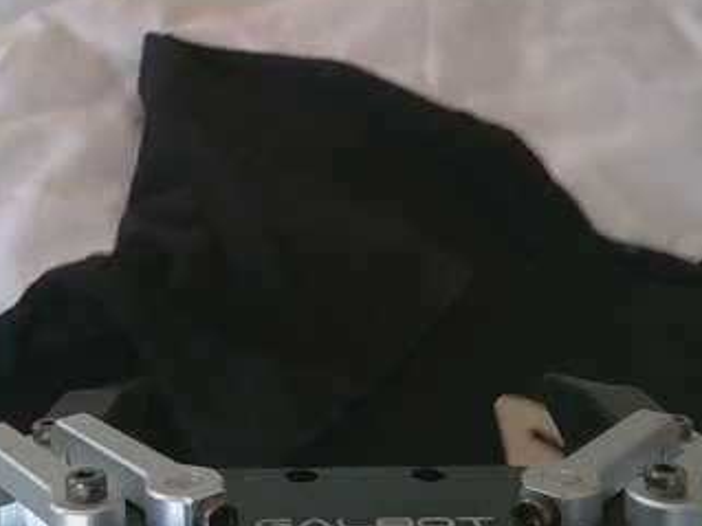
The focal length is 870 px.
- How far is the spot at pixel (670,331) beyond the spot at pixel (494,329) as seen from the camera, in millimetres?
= 66
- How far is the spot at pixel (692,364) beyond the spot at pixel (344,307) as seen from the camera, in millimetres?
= 97
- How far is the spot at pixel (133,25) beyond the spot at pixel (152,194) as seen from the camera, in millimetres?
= 97
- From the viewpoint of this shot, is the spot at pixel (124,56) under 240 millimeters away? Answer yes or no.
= No.
